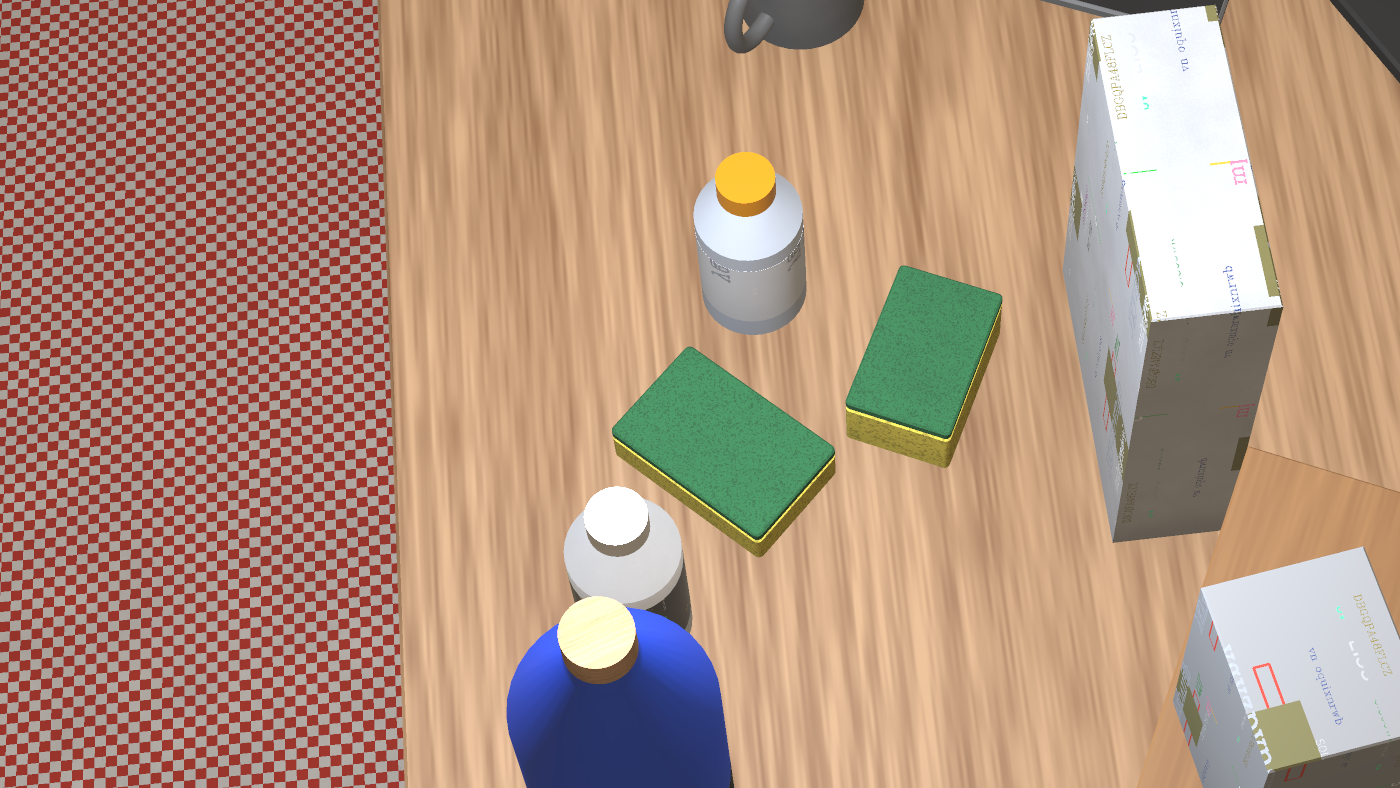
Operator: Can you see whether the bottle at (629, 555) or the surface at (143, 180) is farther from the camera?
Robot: the surface at (143, 180)
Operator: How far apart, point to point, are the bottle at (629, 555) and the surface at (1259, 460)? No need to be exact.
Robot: 1 foot
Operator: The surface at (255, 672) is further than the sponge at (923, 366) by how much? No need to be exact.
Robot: 3 feet
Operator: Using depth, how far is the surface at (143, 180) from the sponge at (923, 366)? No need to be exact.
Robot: 4 feet
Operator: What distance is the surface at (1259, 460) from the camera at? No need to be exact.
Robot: 4 feet
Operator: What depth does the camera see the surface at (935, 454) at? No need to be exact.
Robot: 5 feet
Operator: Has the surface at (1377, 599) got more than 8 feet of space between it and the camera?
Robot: no
